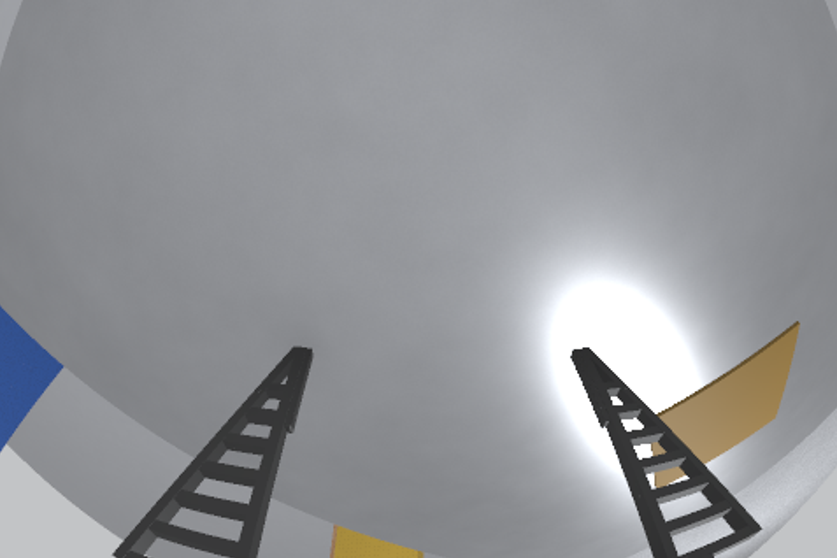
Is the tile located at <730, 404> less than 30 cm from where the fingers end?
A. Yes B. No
A

